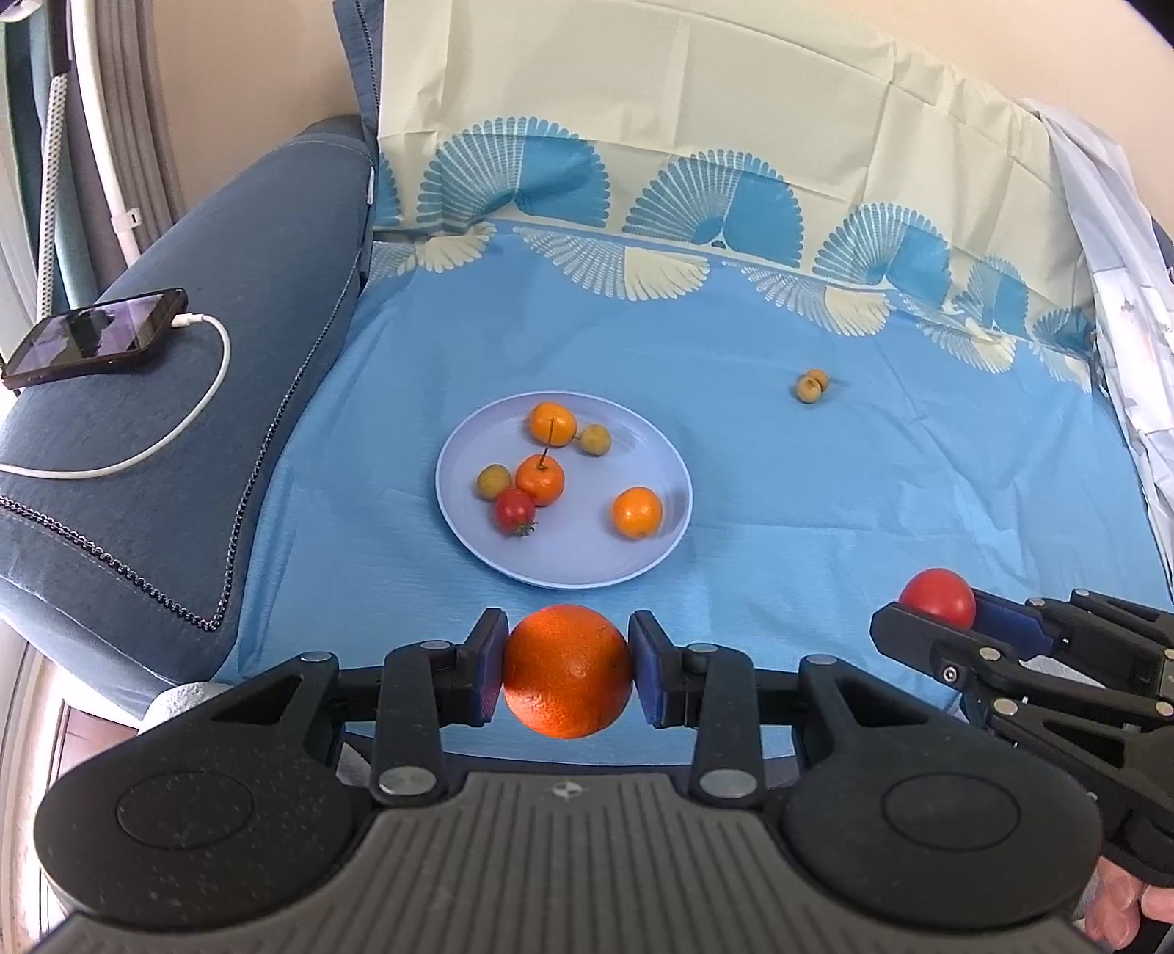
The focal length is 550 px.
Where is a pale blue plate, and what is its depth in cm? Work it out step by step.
Location: (572, 548)
Opposite edges: (436, 490), (691, 490)
Span in the image = 691 - 436 = 255 px
True span: about 18.8 cm
Distance from the camera = focal length * true span / span in the image = 550 * 18.8 / 255 = 40.5 cm
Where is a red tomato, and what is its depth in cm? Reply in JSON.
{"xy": [939, 591], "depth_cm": 14.7}
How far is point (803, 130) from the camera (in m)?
0.574
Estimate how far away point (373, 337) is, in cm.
48.4
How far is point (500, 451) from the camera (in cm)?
42.6
